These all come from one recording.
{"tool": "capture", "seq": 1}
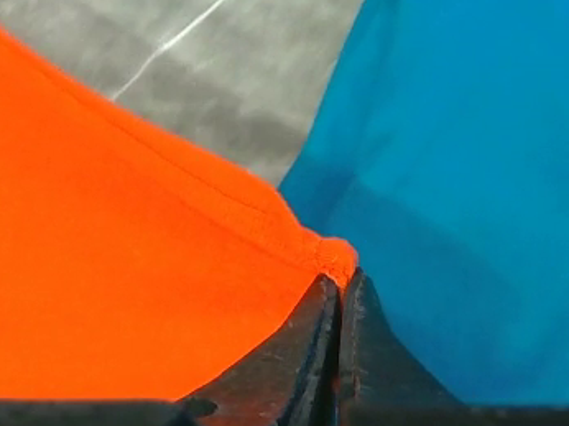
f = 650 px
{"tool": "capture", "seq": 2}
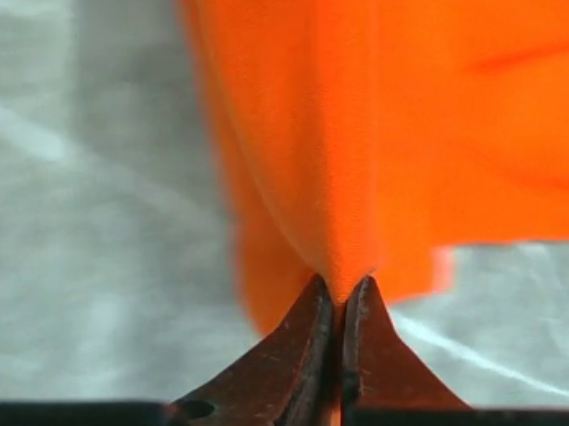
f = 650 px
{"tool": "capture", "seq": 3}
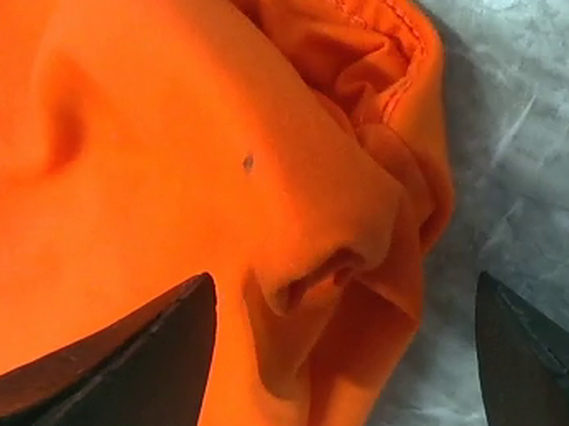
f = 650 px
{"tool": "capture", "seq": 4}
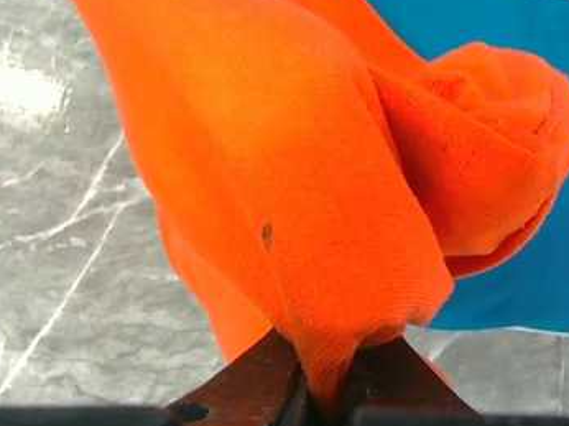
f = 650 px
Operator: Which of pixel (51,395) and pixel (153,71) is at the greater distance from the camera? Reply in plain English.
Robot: Pixel (51,395) is the more distant one.
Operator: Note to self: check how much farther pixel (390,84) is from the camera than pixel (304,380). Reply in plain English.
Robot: I'd say 1.2 in.
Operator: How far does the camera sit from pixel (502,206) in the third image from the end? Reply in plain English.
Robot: I'd say 11.1 in.
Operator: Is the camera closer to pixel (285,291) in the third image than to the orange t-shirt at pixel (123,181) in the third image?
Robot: yes
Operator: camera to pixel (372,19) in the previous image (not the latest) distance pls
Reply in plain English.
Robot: 5.3 in, roughly.
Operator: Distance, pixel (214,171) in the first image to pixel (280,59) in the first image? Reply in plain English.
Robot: Estimated: 3.1 in.
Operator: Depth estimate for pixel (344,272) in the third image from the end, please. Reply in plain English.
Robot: Around 5.5 in.
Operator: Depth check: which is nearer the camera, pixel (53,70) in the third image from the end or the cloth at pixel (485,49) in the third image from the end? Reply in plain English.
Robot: Pixel (53,70) in the third image from the end sits closer.
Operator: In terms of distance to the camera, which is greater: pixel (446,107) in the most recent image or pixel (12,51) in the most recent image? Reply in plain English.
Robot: Pixel (12,51) in the most recent image, I'd say.
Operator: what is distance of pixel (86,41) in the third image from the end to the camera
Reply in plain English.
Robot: That's 8.8 in.
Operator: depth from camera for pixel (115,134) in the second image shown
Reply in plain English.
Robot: Roughly 9.1 in from the viewpoint.
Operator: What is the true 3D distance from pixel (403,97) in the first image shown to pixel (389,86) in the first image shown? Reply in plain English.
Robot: I get 0.3 in.
